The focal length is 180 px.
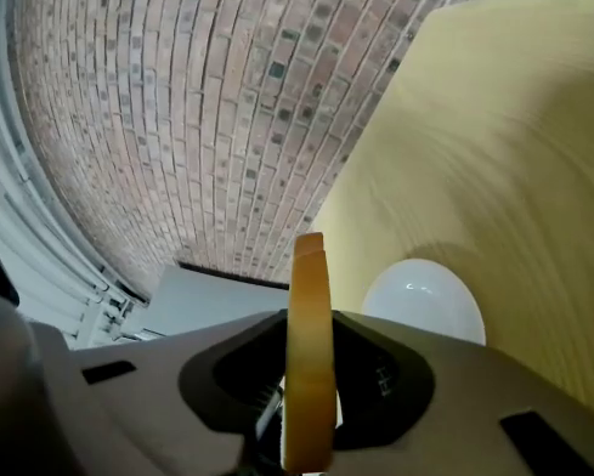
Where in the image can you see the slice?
(310,344)

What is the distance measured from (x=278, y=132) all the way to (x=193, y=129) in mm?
314

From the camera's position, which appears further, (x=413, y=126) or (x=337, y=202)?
(x=337, y=202)

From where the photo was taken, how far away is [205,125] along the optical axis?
0.543 meters

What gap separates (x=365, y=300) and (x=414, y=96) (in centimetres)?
32.7

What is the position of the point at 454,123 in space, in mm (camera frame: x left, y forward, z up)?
(-178, 142, 128)

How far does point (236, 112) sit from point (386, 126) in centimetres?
47.9

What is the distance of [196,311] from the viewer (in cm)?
120.7

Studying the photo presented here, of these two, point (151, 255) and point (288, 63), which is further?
point (151, 255)

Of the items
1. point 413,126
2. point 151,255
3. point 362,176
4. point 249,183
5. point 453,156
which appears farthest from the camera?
point 151,255

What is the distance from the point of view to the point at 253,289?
4.785 feet

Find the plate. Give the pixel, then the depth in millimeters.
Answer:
(426, 296), 150 millimeters

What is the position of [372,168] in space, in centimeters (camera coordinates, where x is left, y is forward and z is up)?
(-14.0, 30.9, 12.9)

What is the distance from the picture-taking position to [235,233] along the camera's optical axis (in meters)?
1.039

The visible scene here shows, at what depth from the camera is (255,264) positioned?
4.335ft

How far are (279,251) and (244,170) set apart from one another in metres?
0.605

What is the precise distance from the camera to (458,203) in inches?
5.48

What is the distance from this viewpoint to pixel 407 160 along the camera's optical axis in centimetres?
22.0

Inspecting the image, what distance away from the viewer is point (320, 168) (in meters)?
0.669
